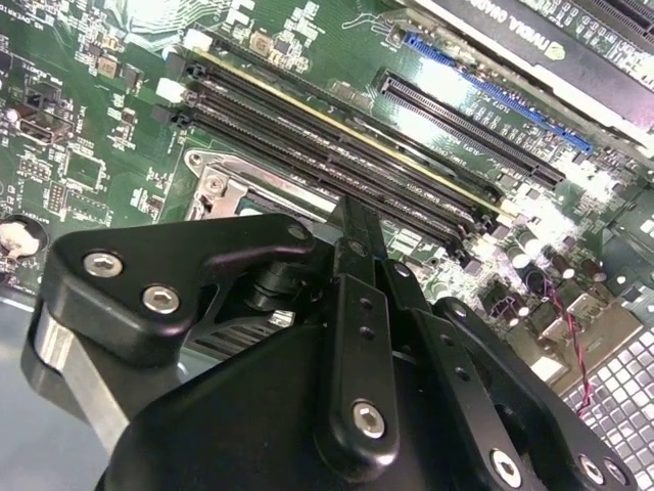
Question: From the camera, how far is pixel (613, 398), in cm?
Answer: 20.4 centimeters

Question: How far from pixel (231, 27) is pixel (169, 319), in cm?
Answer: 13.2 centimeters

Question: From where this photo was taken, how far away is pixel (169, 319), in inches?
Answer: 2.7 inches

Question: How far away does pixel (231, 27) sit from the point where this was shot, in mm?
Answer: 158 millimeters

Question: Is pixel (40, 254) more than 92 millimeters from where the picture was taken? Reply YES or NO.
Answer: YES

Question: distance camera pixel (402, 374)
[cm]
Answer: 9.0 centimeters

